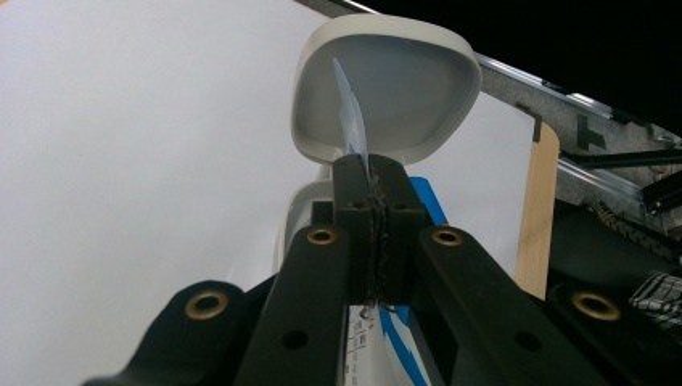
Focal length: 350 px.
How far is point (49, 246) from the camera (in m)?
0.226
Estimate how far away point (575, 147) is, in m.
1.338
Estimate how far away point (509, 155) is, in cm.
36.1
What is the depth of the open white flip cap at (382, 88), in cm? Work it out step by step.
Real span ≈ 7.3 cm
Endpoints: (297, 87), (480, 91)
Span in pixels = √((480 - 297)² + (91 - 87)²) = 183 px
Depth = focal length · real span / span in pixels = 350 · 7.3 / 183 = 14.0 cm
